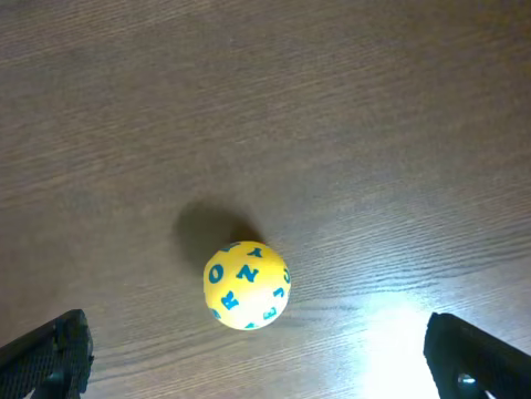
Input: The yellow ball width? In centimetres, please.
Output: 6.1 centimeters
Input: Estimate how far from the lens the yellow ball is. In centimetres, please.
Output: 24.7 centimeters
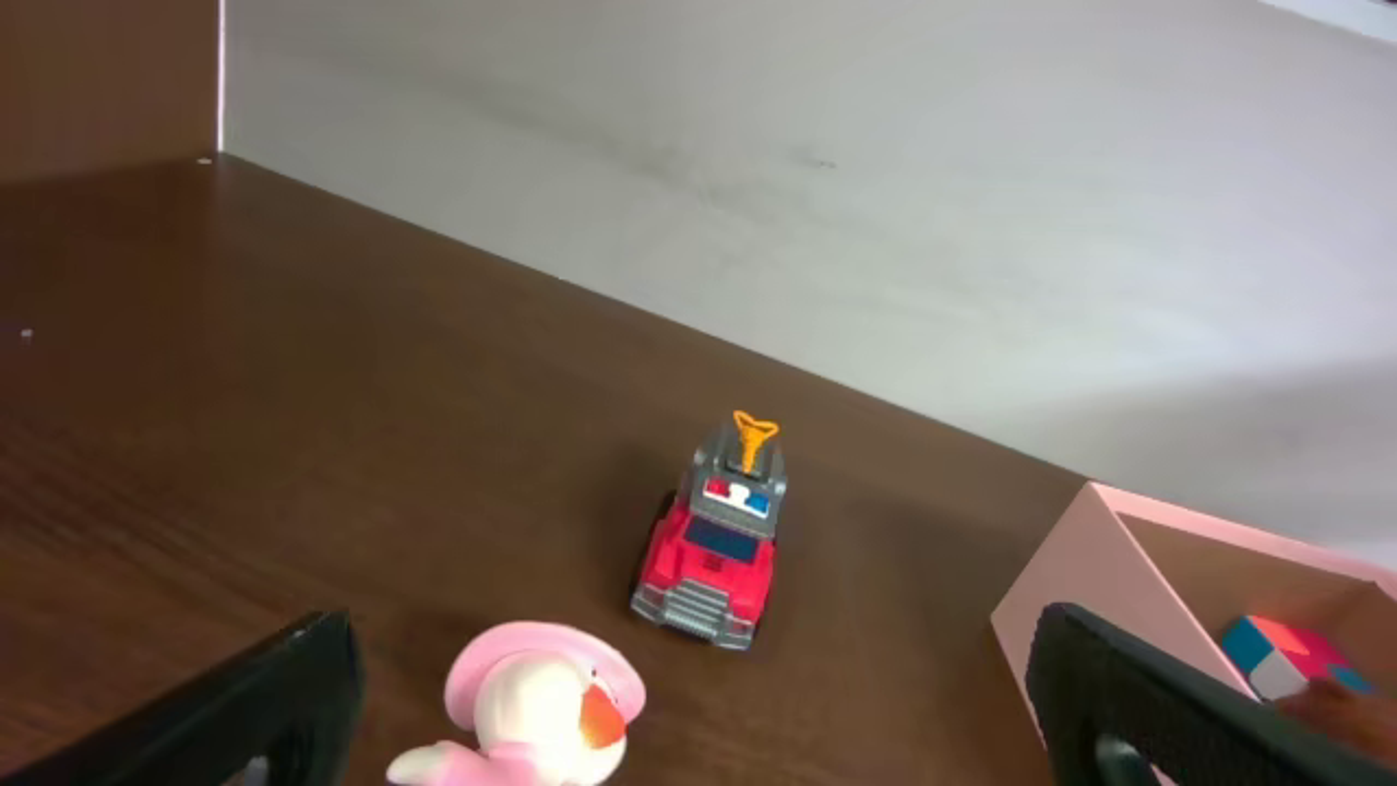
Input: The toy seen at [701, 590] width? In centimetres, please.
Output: 5.4 centimeters
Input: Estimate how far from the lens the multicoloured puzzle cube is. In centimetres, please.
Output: 36.3 centimeters
